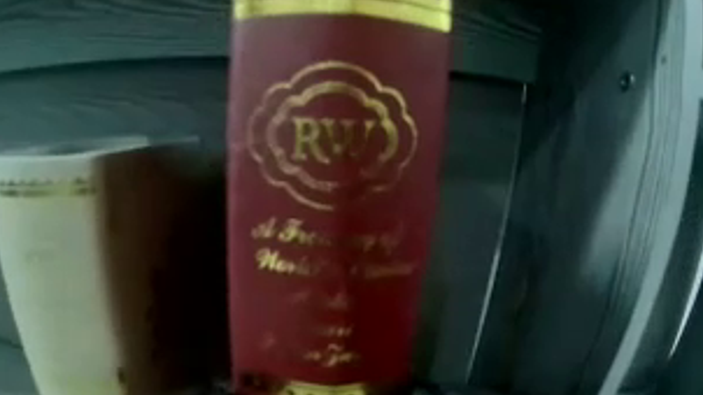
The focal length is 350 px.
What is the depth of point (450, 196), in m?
0.25
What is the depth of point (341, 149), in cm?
7.1
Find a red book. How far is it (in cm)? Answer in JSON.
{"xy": [341, 26], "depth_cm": 6.5}
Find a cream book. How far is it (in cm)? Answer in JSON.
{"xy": [91, 224], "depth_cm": 10.5}
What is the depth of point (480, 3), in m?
0.19
